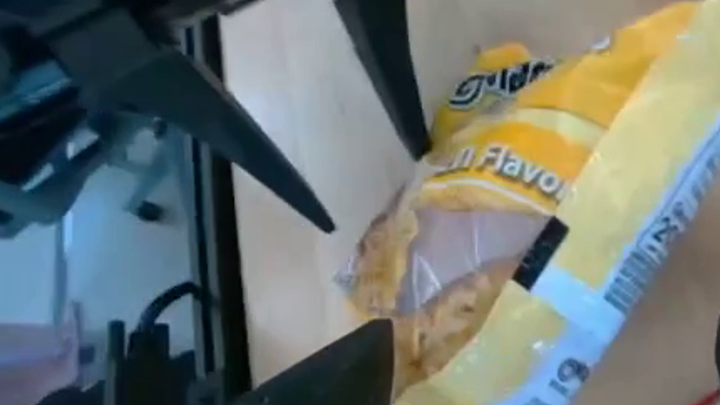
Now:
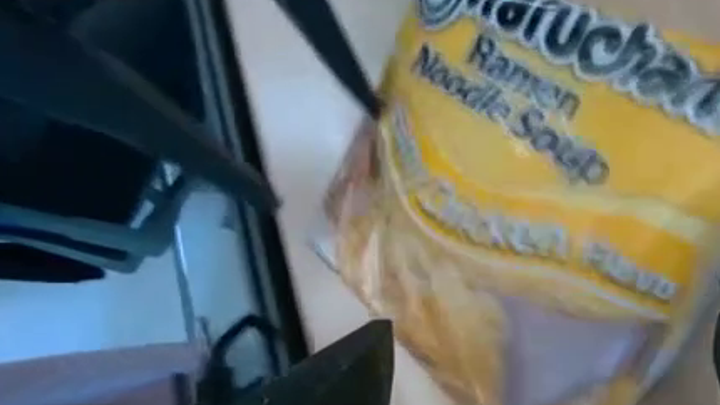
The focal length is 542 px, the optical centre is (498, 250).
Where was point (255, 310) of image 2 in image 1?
[195, 280]
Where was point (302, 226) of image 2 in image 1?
[255, 212]
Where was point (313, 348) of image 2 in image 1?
[247, 324]
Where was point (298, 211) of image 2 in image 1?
[254, 198]
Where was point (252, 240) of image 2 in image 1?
[201, 217]
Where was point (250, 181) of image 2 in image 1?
moved
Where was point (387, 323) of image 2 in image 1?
on the gripper
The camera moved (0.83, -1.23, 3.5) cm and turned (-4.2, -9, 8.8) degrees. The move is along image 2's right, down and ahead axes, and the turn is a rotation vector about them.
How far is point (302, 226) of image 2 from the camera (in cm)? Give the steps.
Match in image 1: (255, 212)
Lens distortion: small
With the camera's turn undone = (255, 212) rotated by (4.2, 9, -8.8) degrees = (344, 205)
Disparity in x = 344 - 302 = 42 px
Pixels from centre = 344 - 498 = -154 px
Depth = (focal length · move right - pixels from centre · move ahead) / disparity = (542 · 0.83 - (-154) · 3.5) / 42 = (449.86 - (-539)) / 42 = 988.86 / 42 = 23.5 cm
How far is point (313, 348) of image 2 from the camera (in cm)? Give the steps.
Match in image 1: (247, 324)
Lens distortion: small
With the camera's turn undone = (247, 324) rotated by (4.2, 9, -8.8) degrees = (356, 310)
Disparity in x = 356 - 313 = 43 px
Pixels from centre = 356 - 498 = -142 px
Depth = (focal length · move right - pixels from centre · move ahead) / disparity = (542 · 0.83 - (-142) · 3.5) / 43 = (449.86 - (-497)) / 43 = 946.86 / 43 = 22.0 cm
